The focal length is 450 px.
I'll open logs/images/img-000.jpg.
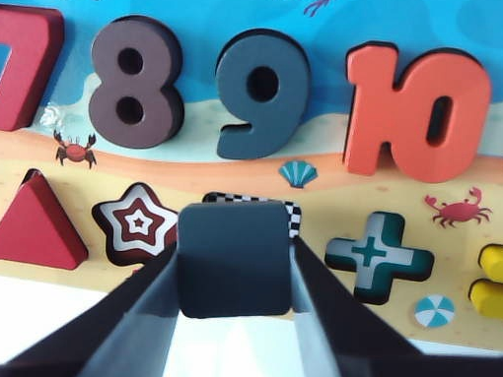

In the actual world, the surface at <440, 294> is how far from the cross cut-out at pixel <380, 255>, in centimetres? Roughly 2.3cm.
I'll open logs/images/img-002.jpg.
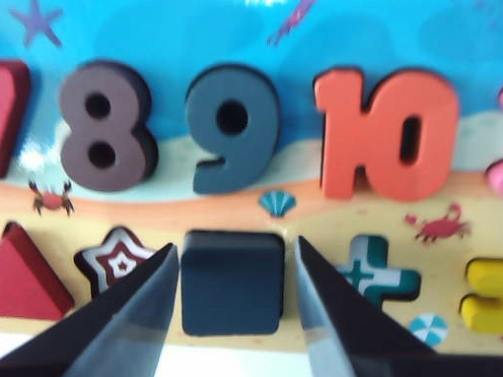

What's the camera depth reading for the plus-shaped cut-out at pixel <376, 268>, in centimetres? Somewhere near 14.7cm.
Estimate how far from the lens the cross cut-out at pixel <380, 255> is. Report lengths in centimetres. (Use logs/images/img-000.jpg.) Looks like 15.0cm.
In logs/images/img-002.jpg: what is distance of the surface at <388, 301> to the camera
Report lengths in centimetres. I'd estimate 14.7cm.
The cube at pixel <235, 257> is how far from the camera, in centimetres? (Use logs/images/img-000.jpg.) The depth is 12.0cm.
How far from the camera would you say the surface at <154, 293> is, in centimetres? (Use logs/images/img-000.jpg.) It's roughly 9.5cm from the lens.
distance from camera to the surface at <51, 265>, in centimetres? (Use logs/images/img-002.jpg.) Somewhere near 15.5cm.
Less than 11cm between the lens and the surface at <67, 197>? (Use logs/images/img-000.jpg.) No
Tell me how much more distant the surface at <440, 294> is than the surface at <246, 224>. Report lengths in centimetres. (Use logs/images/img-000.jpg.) The surface at <440, 294> sits 2.7cm further back.
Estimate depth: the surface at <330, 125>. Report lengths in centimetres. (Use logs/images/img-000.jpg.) The camera is 13.3cm from the surface at <330, 125>.
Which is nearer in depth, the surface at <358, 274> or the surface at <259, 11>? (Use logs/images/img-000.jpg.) It's the surface at <259, 11>.
